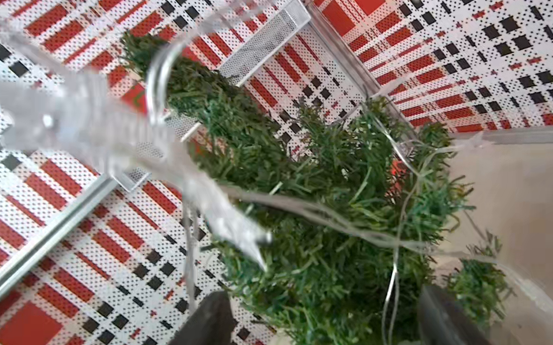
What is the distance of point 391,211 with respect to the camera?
0.587 ft

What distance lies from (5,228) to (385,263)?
26.24 inches

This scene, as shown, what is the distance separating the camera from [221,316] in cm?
9.5

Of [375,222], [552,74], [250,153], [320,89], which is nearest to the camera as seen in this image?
[375,222]

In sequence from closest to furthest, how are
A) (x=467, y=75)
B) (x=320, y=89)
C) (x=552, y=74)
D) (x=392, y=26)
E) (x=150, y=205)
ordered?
(x=552, y=74)
(x=467, y=75)
(x=392, y=26)
(x=150, y=205)
(x=320, y=89)

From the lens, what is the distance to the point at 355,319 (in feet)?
0.591

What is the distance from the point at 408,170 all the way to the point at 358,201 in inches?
1.67

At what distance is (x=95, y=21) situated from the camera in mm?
622

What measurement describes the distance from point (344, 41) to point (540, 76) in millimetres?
404

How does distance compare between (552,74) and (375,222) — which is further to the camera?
(552,74)

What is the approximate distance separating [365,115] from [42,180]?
0.624 m

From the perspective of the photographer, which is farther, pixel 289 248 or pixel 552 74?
pixel 552 74

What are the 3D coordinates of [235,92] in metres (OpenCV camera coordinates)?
(-0.025, -0.050, 0.211)

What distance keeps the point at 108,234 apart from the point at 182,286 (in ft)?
0.547

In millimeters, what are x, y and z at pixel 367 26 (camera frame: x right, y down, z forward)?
(192, -286, 616)

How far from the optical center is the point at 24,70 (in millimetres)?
603

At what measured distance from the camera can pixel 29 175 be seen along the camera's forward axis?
0.617 meters

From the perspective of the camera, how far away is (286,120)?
72.4 cm

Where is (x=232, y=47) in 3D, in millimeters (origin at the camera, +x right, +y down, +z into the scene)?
(-91, -256, 685)

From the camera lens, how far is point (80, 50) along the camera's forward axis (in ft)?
2.036

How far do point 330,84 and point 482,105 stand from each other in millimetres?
336

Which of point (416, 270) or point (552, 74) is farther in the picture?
point (552, 74)

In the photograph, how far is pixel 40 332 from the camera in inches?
25.09
